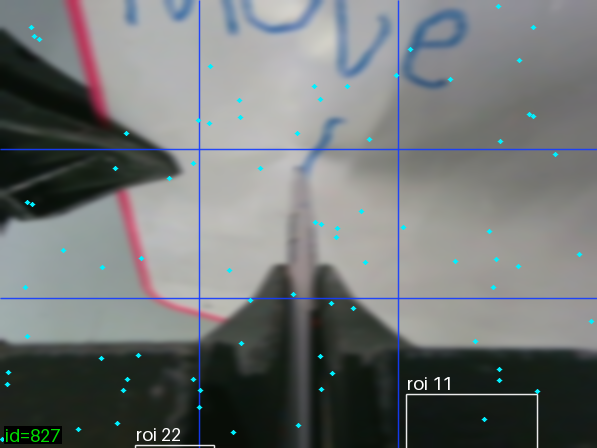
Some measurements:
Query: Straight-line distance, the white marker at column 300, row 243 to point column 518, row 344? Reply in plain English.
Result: Straight line: 21.4 cm.
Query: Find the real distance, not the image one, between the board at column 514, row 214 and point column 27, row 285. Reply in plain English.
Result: Roughly 40.3 cm.
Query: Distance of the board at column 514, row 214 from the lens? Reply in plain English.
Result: Close to 19.3 cm.
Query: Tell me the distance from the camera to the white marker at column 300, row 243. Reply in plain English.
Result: 14.6 cm.
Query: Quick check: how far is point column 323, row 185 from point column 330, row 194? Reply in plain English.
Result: Straight line: 0.7 cm.
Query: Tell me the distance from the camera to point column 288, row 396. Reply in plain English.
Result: Roughly 9.1 cm from the viewpoint.
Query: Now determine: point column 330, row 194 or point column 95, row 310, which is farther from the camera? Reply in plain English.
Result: point column 95, row 310
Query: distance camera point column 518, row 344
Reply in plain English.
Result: Close to 27.5 cm.
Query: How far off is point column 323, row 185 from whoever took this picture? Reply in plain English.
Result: Maybe 20.8 cm.
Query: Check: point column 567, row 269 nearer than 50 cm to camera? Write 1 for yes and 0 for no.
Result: 1
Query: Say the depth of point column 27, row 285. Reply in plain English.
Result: Estimated at 37.2 cm.
